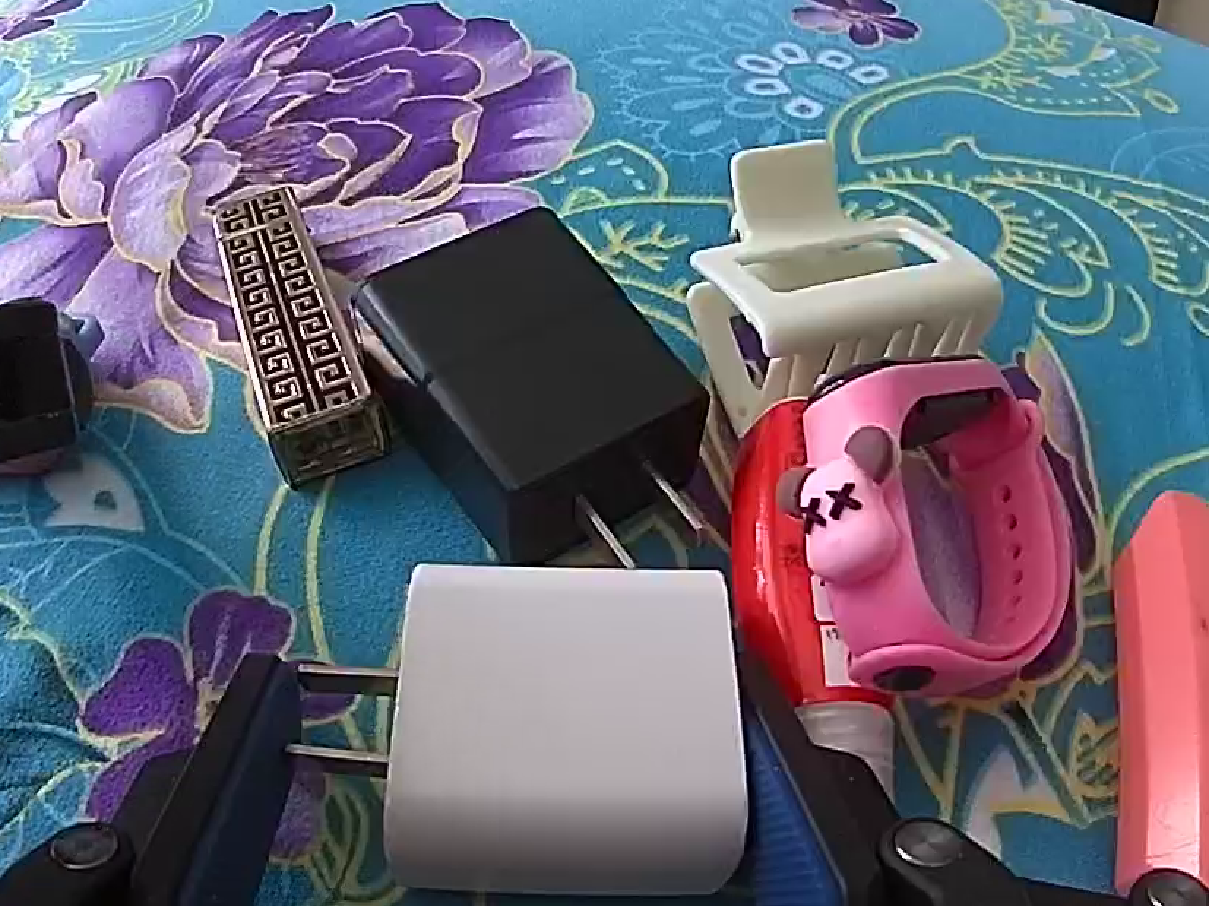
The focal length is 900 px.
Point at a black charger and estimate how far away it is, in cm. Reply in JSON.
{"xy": [543, 398], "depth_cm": 13.6}
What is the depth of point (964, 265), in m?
0.14
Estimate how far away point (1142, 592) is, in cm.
11.4
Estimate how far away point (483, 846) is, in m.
0.10
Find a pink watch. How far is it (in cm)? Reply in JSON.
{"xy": [956, 411], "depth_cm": 13.1}
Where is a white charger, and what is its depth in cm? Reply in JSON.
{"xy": [567, 707], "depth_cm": 10.3}
